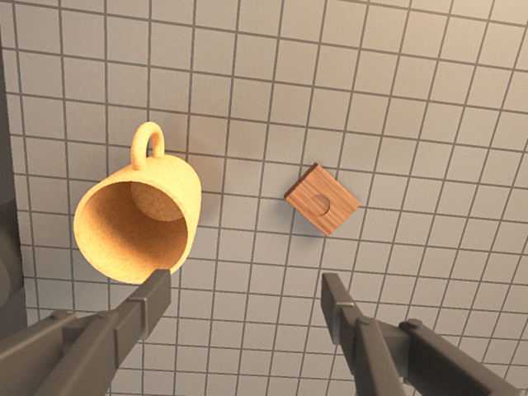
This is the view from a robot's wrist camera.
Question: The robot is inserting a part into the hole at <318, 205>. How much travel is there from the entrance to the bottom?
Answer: 3 millimetres

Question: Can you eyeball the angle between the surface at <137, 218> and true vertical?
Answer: 6 degrees

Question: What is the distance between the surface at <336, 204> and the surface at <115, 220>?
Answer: 205 millimetres

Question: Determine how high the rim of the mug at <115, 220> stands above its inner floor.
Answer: 104 millimetres

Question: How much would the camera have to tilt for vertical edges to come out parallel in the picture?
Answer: 72 degrees

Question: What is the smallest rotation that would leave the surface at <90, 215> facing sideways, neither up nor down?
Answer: 1 degree

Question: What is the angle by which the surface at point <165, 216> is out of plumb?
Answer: 88 degrees

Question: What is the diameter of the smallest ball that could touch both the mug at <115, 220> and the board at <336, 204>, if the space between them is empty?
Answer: 81 millimetres

